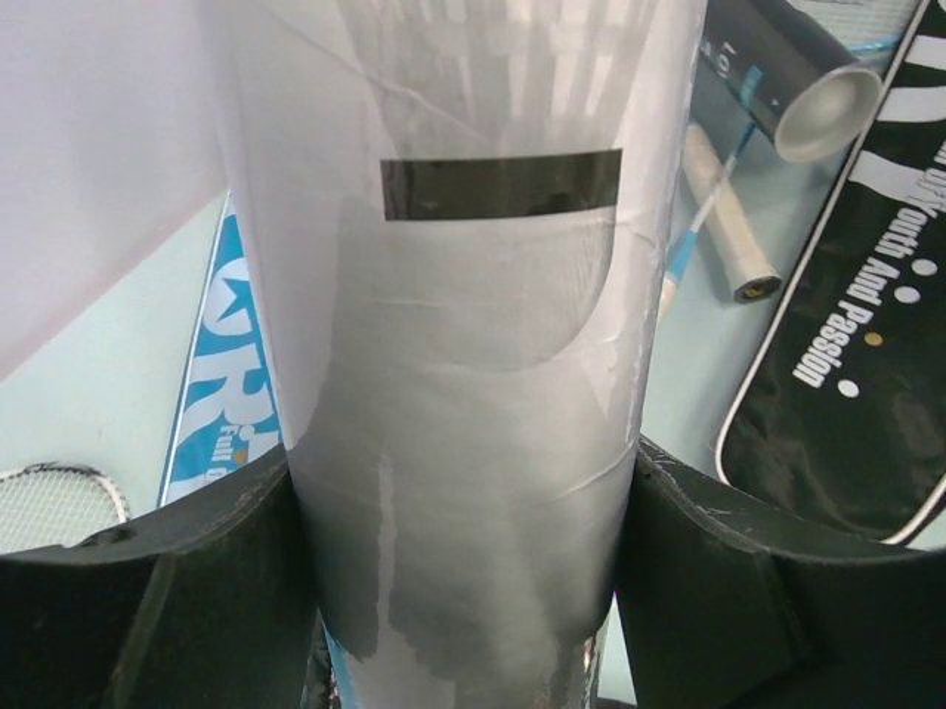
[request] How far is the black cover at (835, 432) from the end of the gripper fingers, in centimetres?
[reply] Approximately 26.1 centimetres
